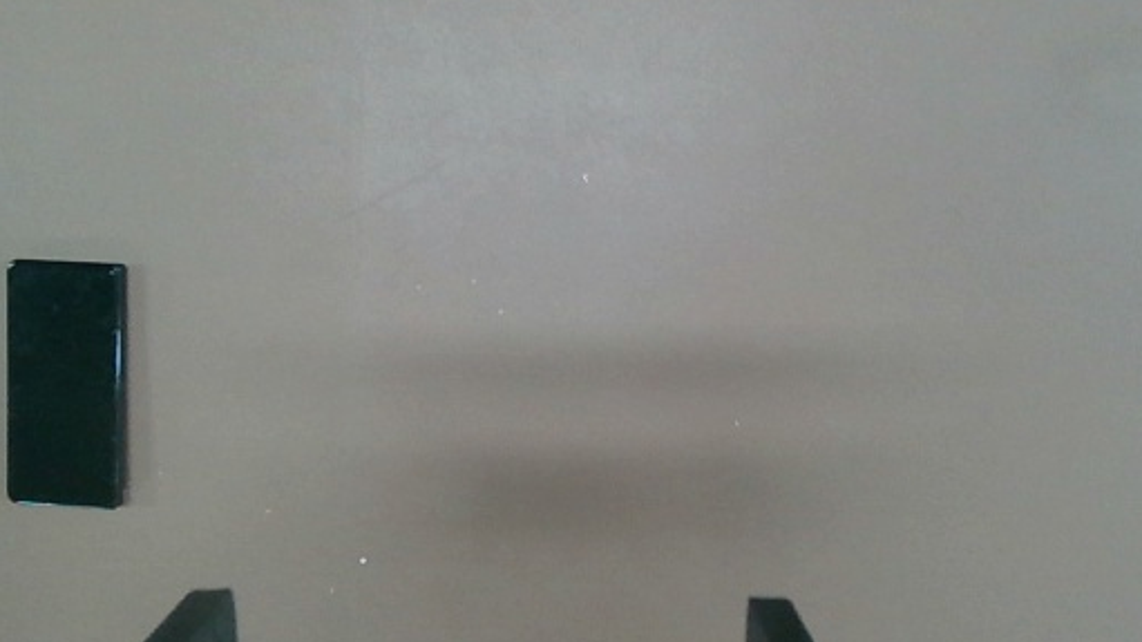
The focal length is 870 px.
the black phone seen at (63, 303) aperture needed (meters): 0.075
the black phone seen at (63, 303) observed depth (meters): 0.539
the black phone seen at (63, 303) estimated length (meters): 0.156
